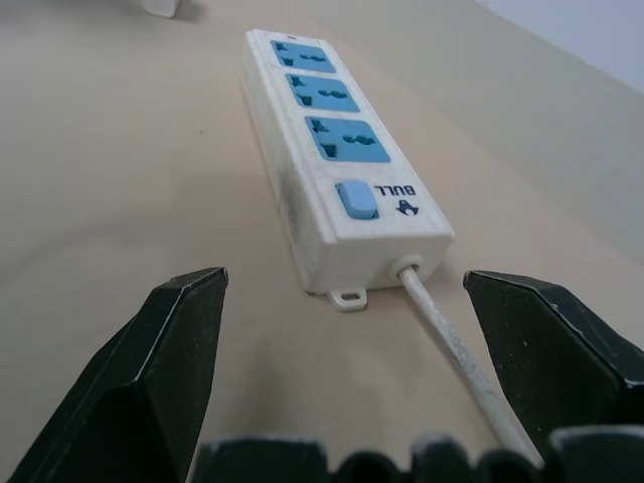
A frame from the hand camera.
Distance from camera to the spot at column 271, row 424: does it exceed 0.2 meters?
No
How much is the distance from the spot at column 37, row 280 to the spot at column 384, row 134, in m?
0.155 meters
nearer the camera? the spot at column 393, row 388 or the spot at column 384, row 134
The spot at column 393, row 388
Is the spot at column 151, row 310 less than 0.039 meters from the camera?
No
